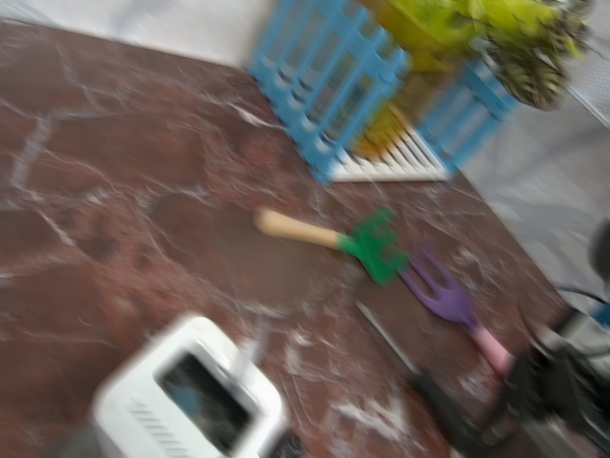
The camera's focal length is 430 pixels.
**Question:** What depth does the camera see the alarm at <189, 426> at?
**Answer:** Roughly 23.8cm.

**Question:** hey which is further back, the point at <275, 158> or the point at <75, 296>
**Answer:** That would be the point at <275, 158>.

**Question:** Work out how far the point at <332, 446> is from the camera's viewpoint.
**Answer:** Estimated at 31.9cm.

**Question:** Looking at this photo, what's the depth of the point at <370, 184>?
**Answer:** It's 58.4cm away.

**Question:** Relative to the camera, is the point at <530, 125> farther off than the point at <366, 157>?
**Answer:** Yes.

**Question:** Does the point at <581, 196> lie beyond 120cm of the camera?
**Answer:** No.

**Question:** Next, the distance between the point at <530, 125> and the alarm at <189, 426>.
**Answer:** approx 75.1cm

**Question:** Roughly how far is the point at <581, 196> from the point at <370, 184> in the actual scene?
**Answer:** 39.0cm

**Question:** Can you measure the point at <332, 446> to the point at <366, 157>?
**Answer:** Just about 35.9cm.

